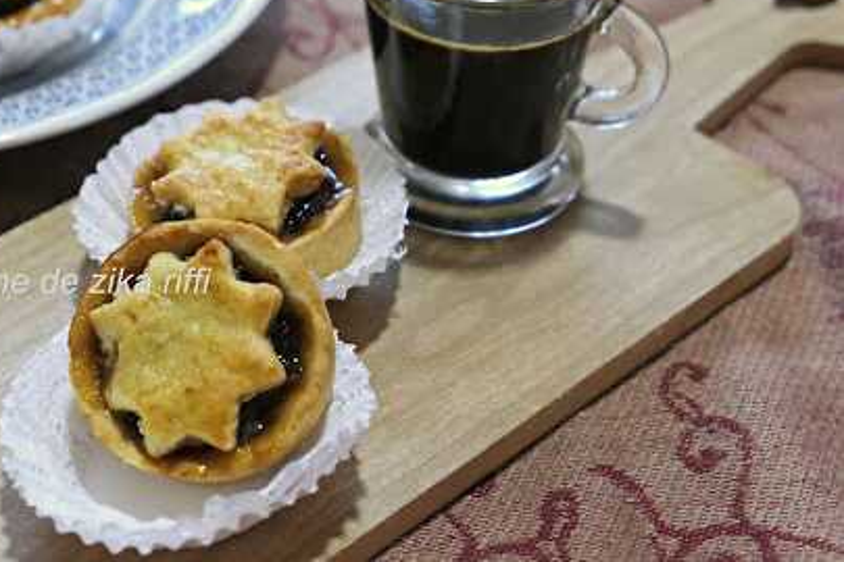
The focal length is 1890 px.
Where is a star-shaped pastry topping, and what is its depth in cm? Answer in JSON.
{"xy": [190, 348], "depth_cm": 40.1}
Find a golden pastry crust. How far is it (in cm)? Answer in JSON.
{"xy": [294, 396], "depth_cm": 40.1}
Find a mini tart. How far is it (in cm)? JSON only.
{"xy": [203, 352], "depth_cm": 40.0}
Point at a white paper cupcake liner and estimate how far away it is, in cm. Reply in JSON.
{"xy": [151, 498], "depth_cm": 40.2}
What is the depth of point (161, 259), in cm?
41.4
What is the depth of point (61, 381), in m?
0.419
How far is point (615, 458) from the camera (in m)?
0.433
